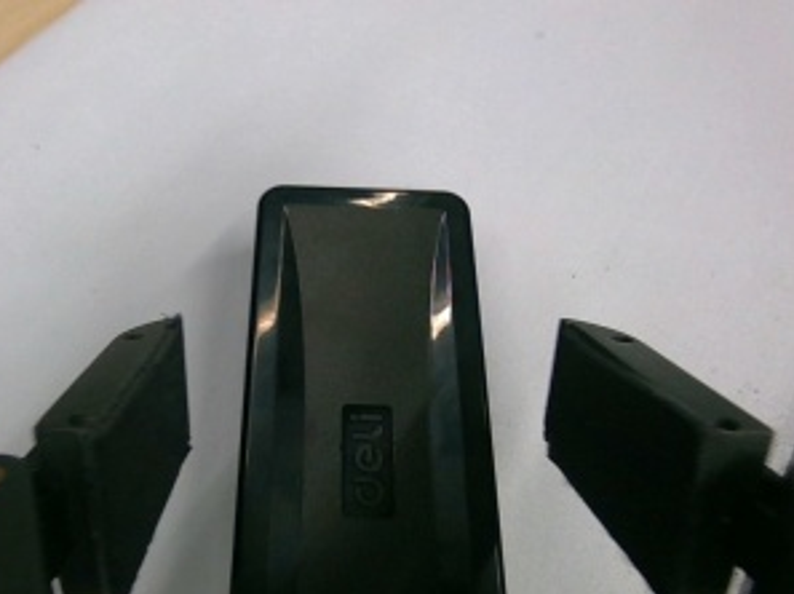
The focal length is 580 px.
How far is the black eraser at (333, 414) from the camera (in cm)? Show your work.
True size: about 4.7 cm
Opposite edges: (247, 414), (485, 414)
Size in pixels = 485 - 247 = 238 px
Depth = focal length * true size / size in pixels = 580 * 4.7 / 238 = 11.5 cm
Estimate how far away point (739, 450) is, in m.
0.07
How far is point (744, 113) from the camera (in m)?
0.19
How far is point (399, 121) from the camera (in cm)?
18.1
